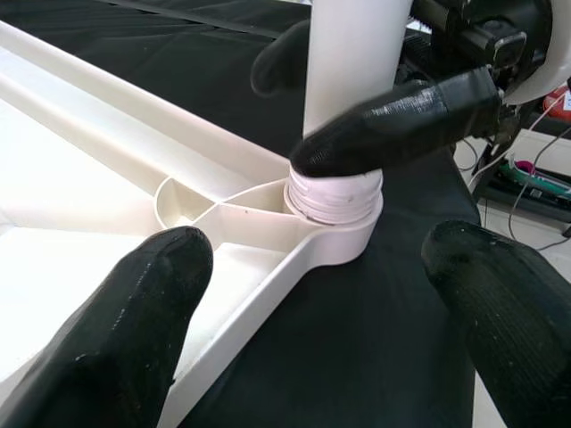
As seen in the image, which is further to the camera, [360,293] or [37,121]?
[37,121]

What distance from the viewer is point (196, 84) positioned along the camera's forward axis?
339mm

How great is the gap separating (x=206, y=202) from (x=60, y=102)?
16.1 centimetres

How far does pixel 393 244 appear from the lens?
0.221 metres

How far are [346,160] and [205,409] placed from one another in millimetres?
123

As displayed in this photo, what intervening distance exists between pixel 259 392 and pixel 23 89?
28.4cm

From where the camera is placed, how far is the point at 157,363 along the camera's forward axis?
6.6cm

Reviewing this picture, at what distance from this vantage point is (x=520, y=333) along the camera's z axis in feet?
0.213

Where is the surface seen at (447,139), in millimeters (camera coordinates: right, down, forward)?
(50, -24, 116)

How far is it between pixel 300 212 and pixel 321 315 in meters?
0.056

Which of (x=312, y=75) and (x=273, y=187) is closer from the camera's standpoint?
(x=312, y=75)

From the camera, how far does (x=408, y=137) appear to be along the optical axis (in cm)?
11.1

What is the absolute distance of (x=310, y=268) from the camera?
0.640 feet

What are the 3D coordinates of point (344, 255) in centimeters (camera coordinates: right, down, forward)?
(3.0, 2.2, 19.4)

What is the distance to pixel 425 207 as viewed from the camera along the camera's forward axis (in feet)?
0.791

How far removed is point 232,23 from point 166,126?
26.5 cm

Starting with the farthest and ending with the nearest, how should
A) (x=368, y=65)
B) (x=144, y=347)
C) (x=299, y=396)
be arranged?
1. (x=299, y=396)
2. (x=368, y=65)
3. (x=144, y=347)

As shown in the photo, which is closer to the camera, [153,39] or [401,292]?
[401,292]

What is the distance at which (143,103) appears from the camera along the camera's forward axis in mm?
254

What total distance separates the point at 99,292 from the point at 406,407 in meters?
0.149

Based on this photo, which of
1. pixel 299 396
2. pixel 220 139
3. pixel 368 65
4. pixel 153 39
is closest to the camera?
pixel 368 65

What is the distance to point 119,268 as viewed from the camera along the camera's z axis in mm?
73

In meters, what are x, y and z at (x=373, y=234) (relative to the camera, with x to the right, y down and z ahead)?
(0.052, 0.013, 0.225)
